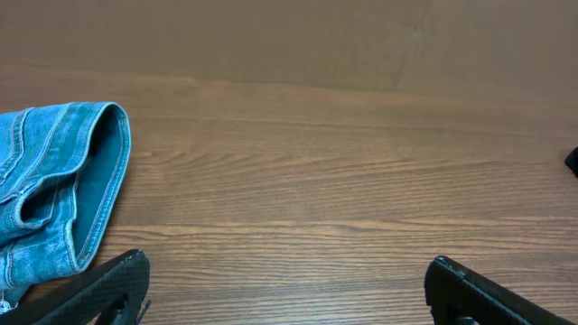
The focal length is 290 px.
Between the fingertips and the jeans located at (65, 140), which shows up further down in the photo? the fingertips
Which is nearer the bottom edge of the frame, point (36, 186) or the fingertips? the fingertips
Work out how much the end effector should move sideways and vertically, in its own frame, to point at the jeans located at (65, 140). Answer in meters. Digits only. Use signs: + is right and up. -0.201, -0.024
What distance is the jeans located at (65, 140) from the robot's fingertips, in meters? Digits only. 0.265
